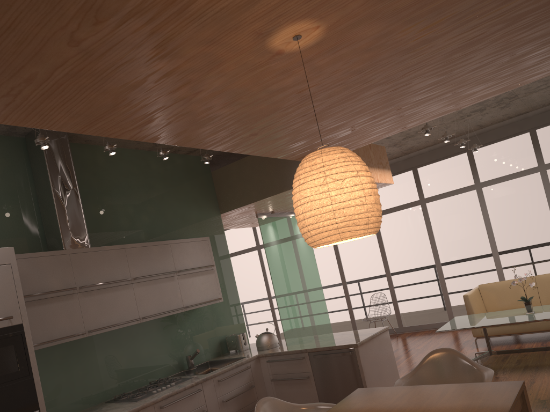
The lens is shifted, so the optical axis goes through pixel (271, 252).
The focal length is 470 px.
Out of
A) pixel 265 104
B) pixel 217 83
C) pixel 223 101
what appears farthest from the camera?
pixel 265 104

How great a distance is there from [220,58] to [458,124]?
6227 millimetres

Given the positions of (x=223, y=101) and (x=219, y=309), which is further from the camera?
(x=219, y=309)

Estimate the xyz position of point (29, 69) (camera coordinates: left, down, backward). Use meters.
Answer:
(1.06, -0.80, -2.08)

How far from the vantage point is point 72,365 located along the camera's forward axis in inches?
165

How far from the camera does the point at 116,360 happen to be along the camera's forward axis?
4540 millimetres

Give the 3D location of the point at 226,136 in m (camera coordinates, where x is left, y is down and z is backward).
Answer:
(0.34, -0.88, -3.61)

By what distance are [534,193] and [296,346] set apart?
213 inches

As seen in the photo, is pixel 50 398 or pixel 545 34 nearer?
pixel 545 34

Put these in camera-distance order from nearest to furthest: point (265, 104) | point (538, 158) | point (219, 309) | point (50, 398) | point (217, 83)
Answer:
point (217, 83), point (265, 104), point (50, 398), point (219, 309), point (538, 158)

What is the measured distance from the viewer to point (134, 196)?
5.12 m

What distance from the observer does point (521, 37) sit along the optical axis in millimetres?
2973

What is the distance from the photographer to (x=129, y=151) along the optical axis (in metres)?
5.20

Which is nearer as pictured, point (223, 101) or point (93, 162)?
point (223, 101)

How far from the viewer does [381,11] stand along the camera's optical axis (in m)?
2.26

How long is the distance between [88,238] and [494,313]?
506cm

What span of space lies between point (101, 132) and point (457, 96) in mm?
2836

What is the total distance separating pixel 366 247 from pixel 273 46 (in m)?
7.73

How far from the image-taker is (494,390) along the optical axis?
2549 mm

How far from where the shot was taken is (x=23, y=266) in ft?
12.0

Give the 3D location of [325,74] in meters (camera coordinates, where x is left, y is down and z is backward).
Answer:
(-0.32, -1.07, -2.86)

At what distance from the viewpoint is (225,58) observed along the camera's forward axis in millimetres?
2374

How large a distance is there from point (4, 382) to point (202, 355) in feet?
8.36
